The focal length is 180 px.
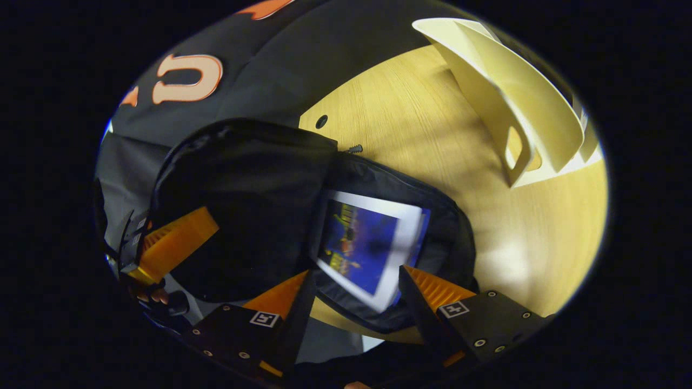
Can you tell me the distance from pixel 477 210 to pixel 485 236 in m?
0.045

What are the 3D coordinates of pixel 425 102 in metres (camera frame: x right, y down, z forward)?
(0.154, -0.216, 0.267)

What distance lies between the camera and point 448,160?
0.766 feet

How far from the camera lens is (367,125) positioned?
369mm

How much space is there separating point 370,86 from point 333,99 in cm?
15.7

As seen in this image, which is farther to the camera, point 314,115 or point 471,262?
point 314,115

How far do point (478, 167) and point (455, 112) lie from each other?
0.404 ft

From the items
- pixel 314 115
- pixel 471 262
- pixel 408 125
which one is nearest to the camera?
pixel 471 262

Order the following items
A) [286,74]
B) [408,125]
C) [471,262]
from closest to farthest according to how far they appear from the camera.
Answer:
[471,262] → [408,125] → [286,74]

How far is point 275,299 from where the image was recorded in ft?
0.310

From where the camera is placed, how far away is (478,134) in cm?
19.5

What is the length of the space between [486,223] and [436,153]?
0.148m

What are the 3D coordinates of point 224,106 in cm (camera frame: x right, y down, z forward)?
(-44.9, -38.3, 42.5)

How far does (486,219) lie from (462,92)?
256 mm

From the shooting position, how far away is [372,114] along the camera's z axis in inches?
14.28

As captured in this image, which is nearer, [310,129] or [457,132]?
[457,132]

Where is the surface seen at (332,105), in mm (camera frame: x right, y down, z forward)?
(-47, -343, 486)

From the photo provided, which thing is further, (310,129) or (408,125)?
(310,129)

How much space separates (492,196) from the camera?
0.585ft

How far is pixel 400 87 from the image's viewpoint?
30.9cm

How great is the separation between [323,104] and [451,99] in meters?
0.441

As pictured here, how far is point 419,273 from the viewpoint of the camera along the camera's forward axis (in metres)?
0.130

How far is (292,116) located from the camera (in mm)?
625
